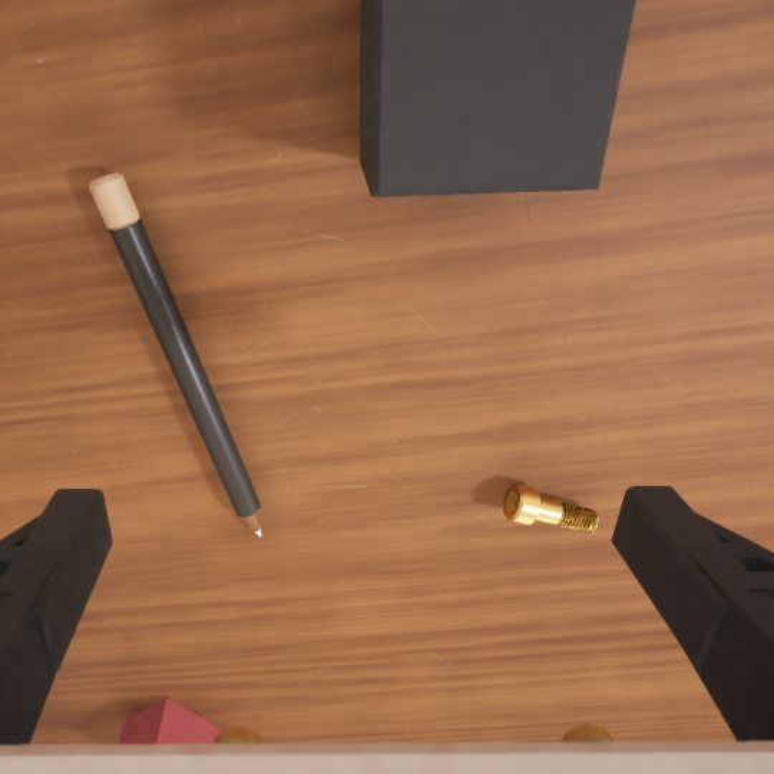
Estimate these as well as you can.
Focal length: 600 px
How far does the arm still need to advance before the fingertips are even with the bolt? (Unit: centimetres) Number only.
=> 6.5
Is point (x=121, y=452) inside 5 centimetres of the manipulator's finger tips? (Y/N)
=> N
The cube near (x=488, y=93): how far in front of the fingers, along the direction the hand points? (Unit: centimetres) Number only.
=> 2.6
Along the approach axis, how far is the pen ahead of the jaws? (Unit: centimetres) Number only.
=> 6.5
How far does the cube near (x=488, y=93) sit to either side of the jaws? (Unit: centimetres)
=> 2.1 to the right
